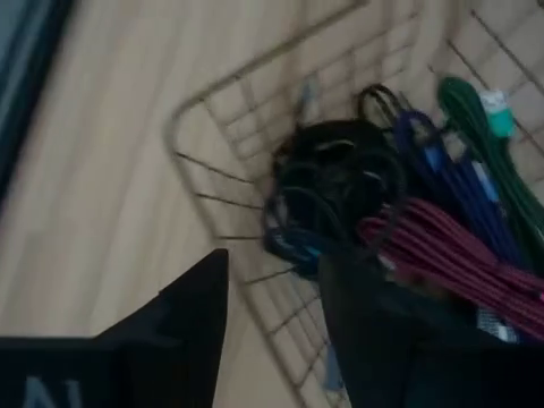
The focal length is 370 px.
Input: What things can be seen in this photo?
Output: A wire basket holding bundled cords in several colours, a pale wood-look surface, and dark gripper fingers.
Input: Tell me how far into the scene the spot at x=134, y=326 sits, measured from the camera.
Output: 2.4 inches.
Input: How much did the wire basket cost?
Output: Can't tell from the photo.
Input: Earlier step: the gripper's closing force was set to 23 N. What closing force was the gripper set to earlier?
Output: 23 N.
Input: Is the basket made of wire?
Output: Yes, it's a wire basket.
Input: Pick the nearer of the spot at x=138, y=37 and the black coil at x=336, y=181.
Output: The black coil at x=336, y=181.
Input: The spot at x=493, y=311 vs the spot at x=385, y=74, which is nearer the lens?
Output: The spot at x=493, y=311.
